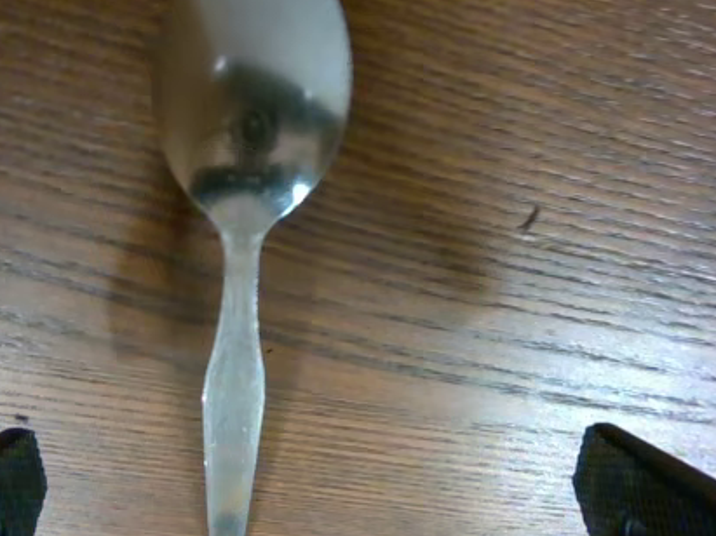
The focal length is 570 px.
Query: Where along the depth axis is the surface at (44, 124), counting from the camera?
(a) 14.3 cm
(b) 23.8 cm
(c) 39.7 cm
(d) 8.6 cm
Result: d
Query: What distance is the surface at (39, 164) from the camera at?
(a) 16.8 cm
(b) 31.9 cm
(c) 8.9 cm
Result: c
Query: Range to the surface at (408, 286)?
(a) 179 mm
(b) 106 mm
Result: b
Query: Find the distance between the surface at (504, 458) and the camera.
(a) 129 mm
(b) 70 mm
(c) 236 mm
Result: a
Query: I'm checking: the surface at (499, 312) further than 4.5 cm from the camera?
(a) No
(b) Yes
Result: b
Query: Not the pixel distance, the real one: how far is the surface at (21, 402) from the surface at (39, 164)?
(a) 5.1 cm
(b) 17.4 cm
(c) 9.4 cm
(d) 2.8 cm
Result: a
